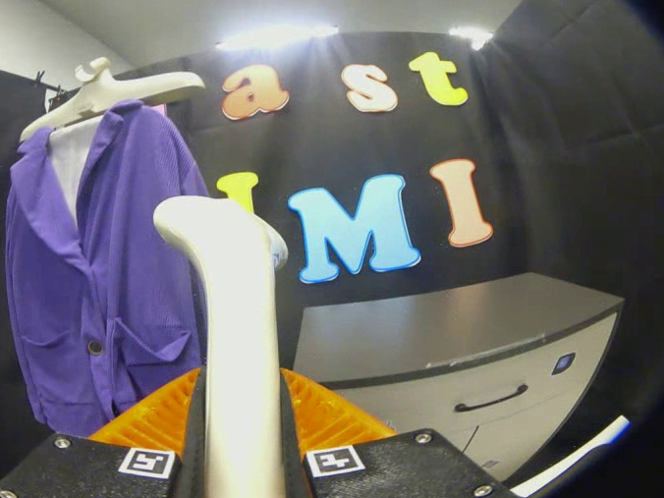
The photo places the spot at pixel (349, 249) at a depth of 913 mm.
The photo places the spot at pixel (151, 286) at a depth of 337 mm.
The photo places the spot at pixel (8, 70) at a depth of 778 mm.
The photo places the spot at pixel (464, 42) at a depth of 924 mm.
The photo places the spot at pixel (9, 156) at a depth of 641 mm.
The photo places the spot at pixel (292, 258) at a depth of 917 mm.
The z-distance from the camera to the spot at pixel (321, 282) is 910 mm.
